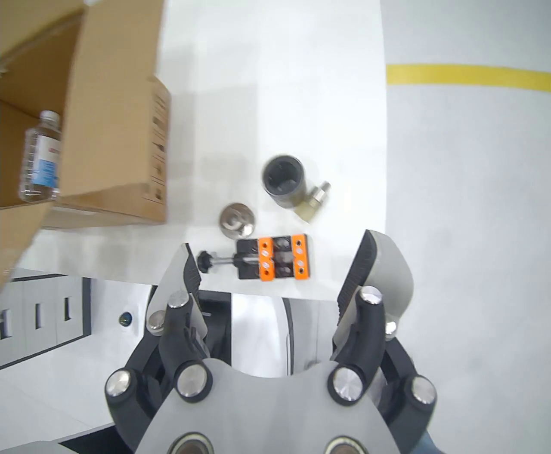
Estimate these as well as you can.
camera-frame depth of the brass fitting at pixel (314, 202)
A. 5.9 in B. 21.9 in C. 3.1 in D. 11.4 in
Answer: D. 11.4 in
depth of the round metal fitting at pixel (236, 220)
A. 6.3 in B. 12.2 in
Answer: B. 12.2 in
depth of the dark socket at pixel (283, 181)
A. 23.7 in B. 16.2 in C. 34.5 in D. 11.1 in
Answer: D. 11.1 in
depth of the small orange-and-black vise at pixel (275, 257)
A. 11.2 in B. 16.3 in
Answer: A. 11.2 in
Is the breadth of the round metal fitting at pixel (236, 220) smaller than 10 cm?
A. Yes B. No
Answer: A. Yes
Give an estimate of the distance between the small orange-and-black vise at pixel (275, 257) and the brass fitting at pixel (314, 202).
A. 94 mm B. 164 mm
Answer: A. 94 mm
